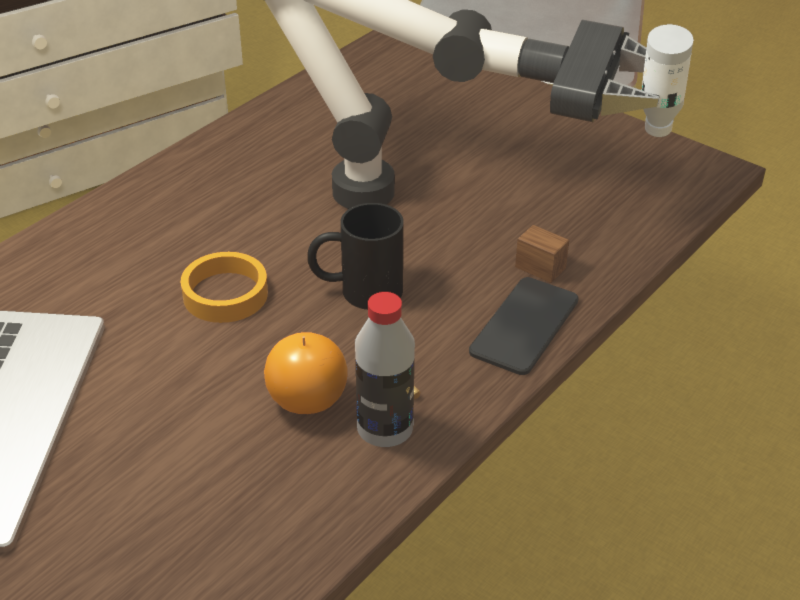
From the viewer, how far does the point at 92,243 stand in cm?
138.1

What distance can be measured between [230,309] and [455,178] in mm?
369

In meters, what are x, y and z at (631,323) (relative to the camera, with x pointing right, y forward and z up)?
(0.455, 2.343, -0.046)

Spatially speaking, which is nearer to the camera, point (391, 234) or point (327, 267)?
point (391, 234)

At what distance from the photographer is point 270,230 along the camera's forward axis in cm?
140.2

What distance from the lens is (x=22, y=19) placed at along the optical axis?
7.373 feet

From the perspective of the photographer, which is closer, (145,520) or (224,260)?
(145,520)

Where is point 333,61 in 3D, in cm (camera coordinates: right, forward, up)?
(-7.4, 133.1, 26.6)

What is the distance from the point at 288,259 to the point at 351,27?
6.671 feet

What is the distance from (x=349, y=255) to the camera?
4.126ft

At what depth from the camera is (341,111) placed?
1361 millimetres

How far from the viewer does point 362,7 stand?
50.90 inches

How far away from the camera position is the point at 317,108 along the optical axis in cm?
161.0

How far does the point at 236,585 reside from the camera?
1.019 metres

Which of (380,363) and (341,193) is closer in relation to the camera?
(380,363)

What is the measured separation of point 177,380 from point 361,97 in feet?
1.290

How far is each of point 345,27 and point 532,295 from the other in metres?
2.123
